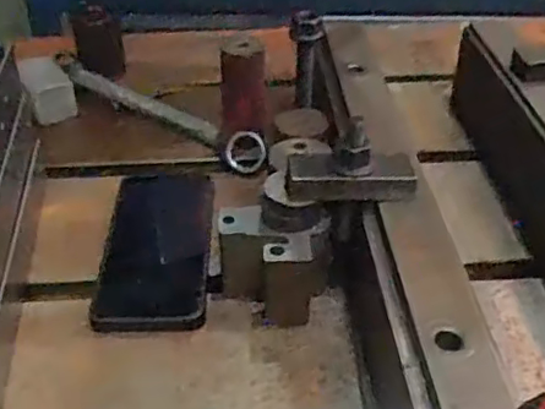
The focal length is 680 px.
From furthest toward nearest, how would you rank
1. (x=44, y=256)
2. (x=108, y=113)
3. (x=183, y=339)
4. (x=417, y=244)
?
(x=108, y=113) → (x=44, y=256) → (x=183, y=339) → (x=417, y=244)

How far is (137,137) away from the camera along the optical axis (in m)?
0.654

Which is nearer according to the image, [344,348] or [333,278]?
[344,348]

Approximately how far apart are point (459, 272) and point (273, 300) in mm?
127

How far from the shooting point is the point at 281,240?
446 millimetres

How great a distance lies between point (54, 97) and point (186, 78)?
15.8 centimetres

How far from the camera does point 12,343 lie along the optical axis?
0.452 meters

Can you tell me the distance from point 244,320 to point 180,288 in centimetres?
5.4

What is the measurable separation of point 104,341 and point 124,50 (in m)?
0.417

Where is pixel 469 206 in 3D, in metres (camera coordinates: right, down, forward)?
(0.161, 0.001, 0.563)

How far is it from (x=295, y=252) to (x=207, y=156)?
23.0cm

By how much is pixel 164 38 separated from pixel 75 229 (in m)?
0.341

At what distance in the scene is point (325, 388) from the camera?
0.424 meters

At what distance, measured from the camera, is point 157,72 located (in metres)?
0.770

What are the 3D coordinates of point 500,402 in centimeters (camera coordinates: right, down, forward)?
(10.6, 9.2, 32.1)

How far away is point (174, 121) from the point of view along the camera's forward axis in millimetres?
652

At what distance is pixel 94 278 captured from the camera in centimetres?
49.1

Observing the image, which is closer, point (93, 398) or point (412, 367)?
point (412, 367)

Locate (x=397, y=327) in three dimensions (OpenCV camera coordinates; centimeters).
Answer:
(6.8, 6.7, 37.3)

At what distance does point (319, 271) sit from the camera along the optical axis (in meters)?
0.461

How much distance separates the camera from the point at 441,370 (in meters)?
0.339

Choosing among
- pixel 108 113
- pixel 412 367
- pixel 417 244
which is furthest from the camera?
pixel 108 113

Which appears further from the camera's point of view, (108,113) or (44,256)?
(108,113)
